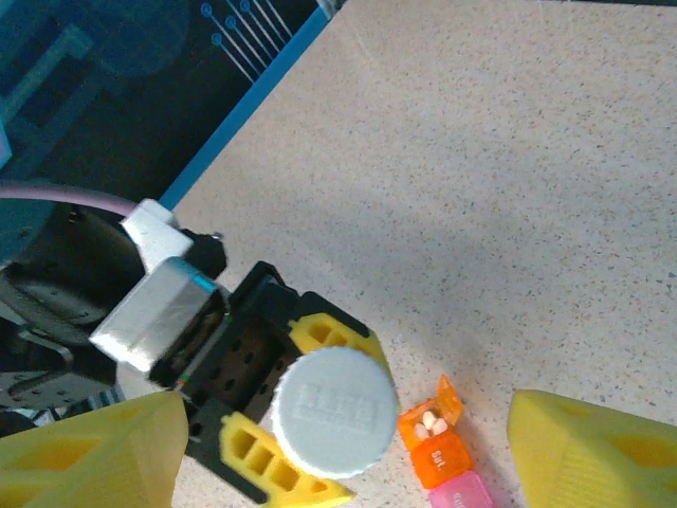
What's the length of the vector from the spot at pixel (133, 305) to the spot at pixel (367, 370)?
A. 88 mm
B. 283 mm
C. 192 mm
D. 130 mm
A.
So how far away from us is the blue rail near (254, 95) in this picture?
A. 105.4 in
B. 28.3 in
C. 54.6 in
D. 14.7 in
B.
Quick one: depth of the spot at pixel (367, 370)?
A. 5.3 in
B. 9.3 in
A.
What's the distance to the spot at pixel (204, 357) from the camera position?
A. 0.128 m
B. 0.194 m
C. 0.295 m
B.
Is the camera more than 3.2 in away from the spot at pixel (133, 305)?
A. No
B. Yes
B.
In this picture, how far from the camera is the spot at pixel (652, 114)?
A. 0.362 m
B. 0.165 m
A.
